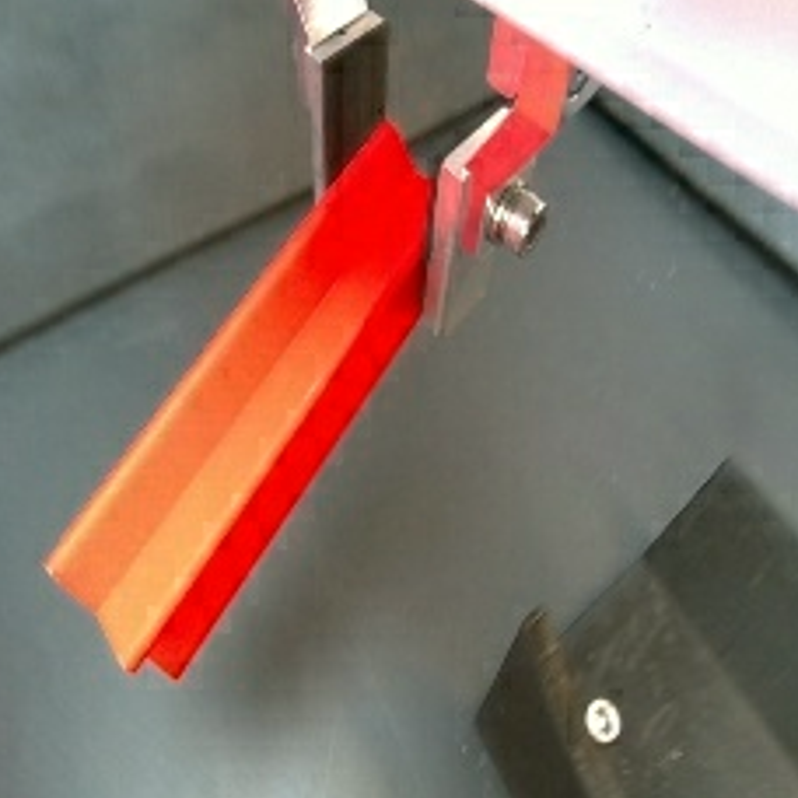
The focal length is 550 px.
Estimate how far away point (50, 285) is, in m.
0.26
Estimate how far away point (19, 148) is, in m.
0.25
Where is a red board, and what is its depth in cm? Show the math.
Pixel: (187, 516)
Edge pixels: (202, 359), (332, 448)
Size in the image = √((332 − 202)² + (448 − 359)²) = 158 px
Physical size ≈ 3.6 cm
Distance = focal length × physical size ÷ size in the image = 550 × 3.6 ÷ 158 = 12.5 cm
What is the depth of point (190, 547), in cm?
11.6
